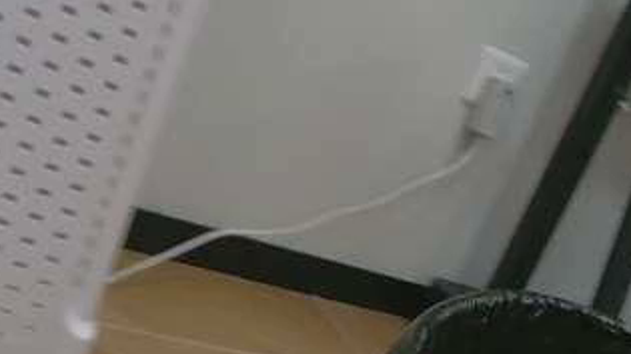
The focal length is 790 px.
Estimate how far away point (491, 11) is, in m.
1.12
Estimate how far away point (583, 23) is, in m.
1.19
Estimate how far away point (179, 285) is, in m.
1.03
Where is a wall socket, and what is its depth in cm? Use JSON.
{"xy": [489, 97], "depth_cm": 114.5}
